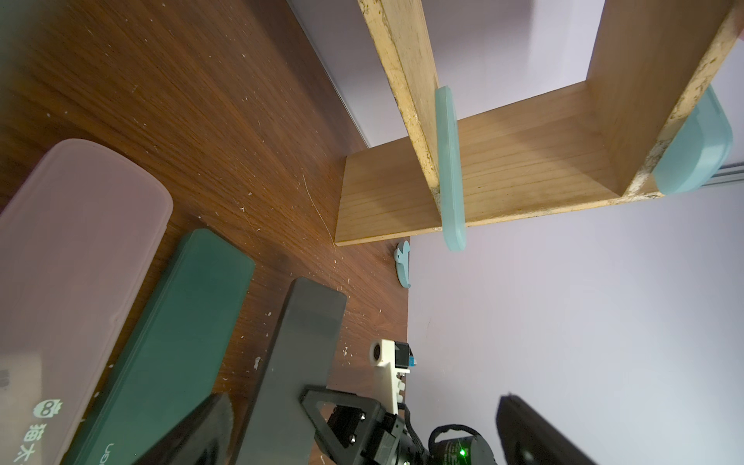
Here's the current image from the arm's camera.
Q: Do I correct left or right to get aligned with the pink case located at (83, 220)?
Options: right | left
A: left
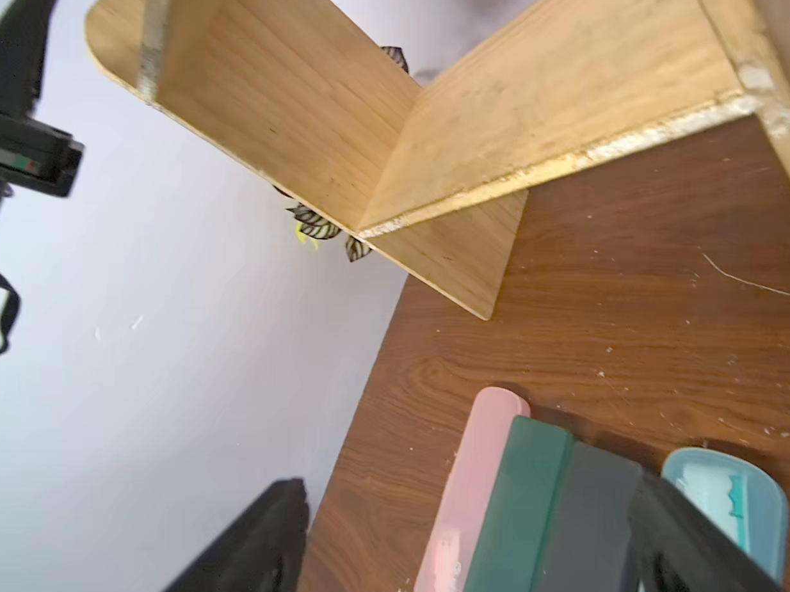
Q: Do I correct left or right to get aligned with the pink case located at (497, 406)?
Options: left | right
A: right
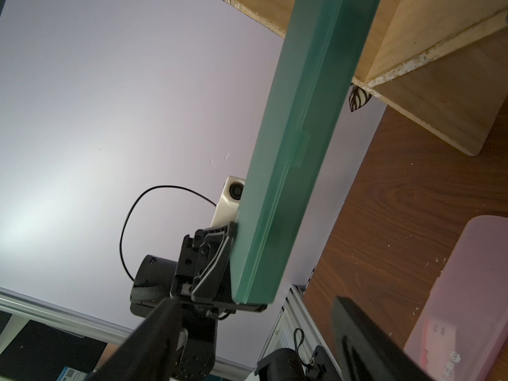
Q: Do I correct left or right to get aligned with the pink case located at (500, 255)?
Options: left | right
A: right
